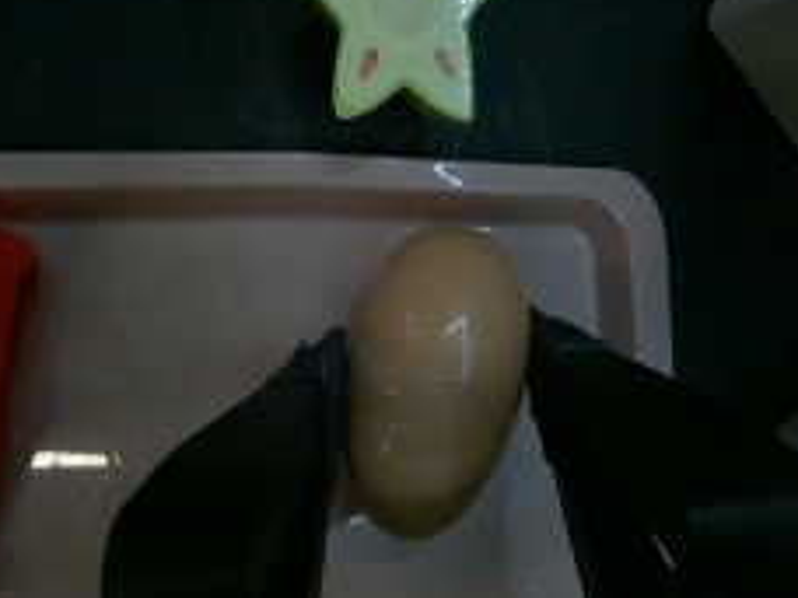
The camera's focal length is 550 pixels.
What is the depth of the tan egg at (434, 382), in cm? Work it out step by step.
True size ≈ 3.9 cm
Opposite edges: (351, 382), (523, 382)
Apparent size = 523 − 351 = 172 px
Depth = focal length × true size ÷ apparent size = 550 × 3.9 ÷ 172 = 12.5 cm
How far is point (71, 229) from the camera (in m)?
0.132
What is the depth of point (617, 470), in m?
0.092
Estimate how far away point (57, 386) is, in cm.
13.2
